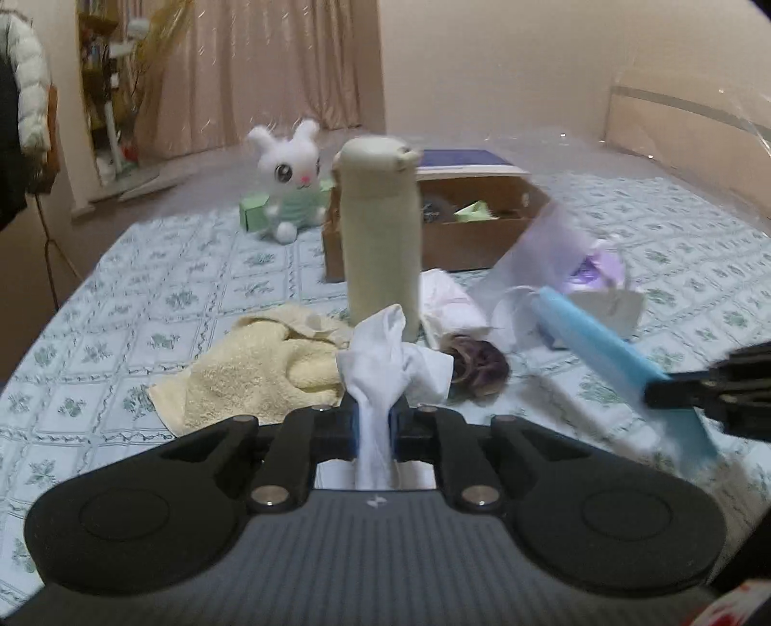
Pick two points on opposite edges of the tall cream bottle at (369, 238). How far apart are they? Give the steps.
Physical size ≈ 6.5 cm
Edges: (342, 239), (421, 238)
Size in pixels = √((421 − 342)² + (239 − 238)²) = 79 px
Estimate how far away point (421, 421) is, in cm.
10.1
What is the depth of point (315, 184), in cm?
55.3
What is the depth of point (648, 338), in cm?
30.1
